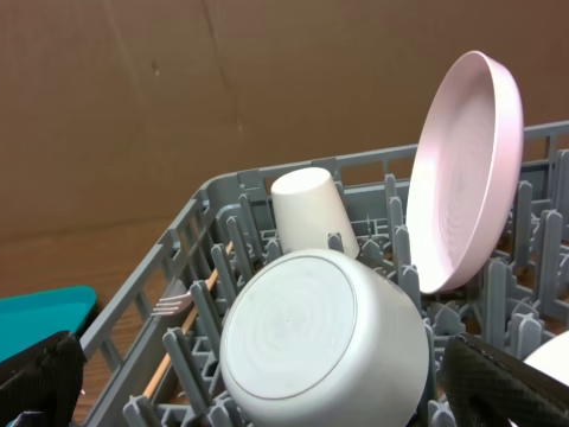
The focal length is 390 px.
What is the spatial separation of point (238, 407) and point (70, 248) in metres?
0.570

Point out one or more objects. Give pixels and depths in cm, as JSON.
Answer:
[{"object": "cardboard wall", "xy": [123, 96], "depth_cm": 59.1}]

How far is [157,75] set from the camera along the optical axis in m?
0.571

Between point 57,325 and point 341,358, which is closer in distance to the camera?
point 341,358

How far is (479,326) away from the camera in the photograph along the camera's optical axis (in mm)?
307

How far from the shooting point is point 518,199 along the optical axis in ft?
1.172

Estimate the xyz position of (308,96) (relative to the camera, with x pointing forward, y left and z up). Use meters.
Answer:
(0.566, -0.035, 0.171)

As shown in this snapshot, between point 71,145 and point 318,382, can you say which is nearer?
point 318,382

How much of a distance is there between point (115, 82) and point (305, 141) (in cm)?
31.0

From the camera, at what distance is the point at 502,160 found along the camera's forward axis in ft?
0.715

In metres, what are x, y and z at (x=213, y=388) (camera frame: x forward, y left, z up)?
(0.294, 0.055, -0.135)

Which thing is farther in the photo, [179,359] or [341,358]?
[179,359]

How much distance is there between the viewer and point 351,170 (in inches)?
18.58

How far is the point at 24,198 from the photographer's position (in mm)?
699

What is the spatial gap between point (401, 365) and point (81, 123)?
2.058 ft

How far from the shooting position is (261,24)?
52.8 centimetres

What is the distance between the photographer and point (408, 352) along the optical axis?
18.9 cm

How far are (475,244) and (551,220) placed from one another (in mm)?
100
